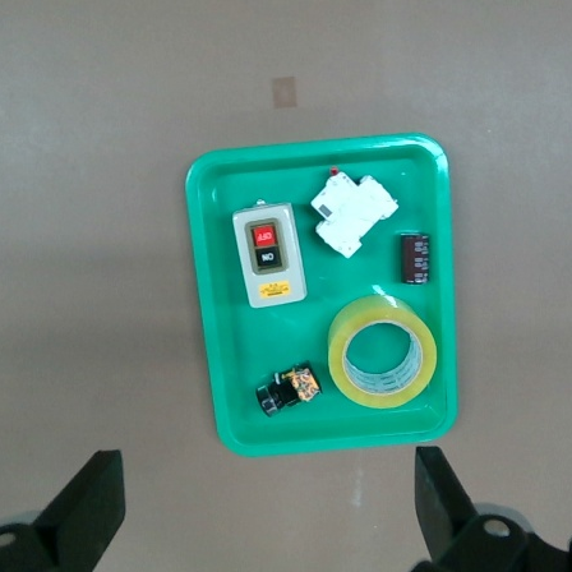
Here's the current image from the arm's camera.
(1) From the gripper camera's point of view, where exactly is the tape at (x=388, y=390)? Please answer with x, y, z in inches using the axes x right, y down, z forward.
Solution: (3.5, 4.9, 20.4)
